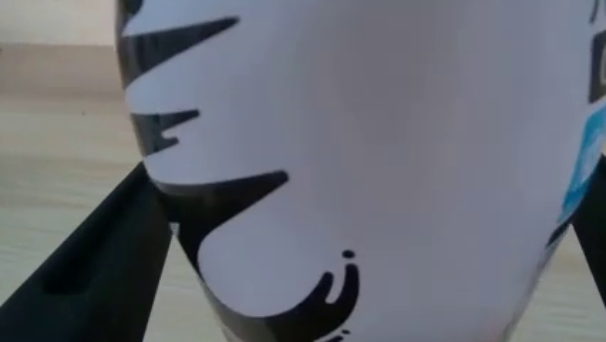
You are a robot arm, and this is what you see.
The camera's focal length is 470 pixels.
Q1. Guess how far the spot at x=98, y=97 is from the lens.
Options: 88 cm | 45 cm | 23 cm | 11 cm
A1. 45 cm

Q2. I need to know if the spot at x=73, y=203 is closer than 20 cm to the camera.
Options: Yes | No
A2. No

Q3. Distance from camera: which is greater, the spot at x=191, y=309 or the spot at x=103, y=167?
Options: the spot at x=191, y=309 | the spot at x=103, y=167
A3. the spot at x=103, y=167

